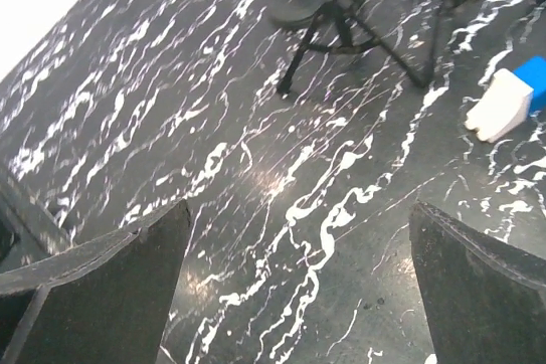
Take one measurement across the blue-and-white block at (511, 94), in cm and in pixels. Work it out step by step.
Actual size ≈ 4.9 cm
Opposite edges: (496, 72), (526, 116)
Size in pixels = √((526 - 496)² + (116 - 72)²) = 53 px
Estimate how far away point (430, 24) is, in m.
0.447
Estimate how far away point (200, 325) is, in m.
0.375
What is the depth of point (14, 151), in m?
0.607
